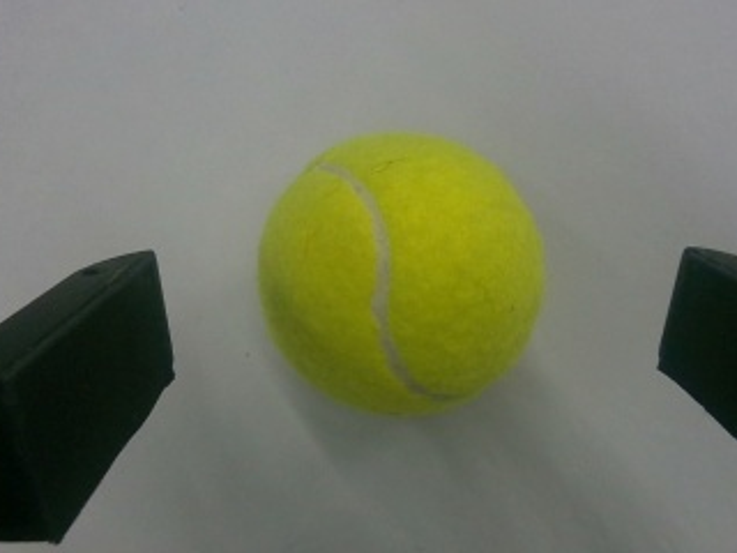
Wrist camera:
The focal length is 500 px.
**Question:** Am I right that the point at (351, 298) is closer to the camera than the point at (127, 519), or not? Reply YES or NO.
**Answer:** YES

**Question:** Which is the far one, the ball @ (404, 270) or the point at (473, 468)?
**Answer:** the point at (473, 468)

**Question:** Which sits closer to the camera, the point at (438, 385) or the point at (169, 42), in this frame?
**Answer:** the point at (438, 385)

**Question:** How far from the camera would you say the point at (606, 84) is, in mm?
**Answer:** 173 mm

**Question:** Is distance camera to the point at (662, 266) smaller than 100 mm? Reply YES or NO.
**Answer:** NO

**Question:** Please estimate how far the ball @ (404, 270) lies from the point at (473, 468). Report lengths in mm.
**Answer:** 75 mm

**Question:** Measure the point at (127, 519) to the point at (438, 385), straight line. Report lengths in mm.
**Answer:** 101 mm

